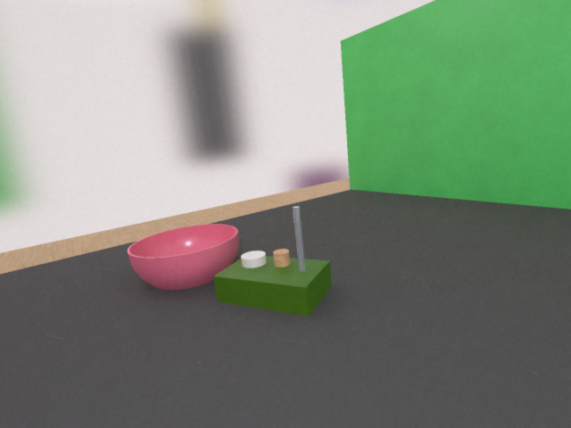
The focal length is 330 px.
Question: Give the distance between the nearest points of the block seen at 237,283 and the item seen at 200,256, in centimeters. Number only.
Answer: 2.1

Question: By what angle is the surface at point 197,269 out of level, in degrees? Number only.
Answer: 73

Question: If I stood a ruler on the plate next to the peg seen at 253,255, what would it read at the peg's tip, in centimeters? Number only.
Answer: 1.0

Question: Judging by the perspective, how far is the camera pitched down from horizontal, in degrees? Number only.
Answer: 13

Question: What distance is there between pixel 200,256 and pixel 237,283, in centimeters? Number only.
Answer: 6.7

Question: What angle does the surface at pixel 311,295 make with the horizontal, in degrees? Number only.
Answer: 90

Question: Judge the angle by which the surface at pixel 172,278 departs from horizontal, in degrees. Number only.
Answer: 66

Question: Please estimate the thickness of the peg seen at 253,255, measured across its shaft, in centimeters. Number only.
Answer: 2.7

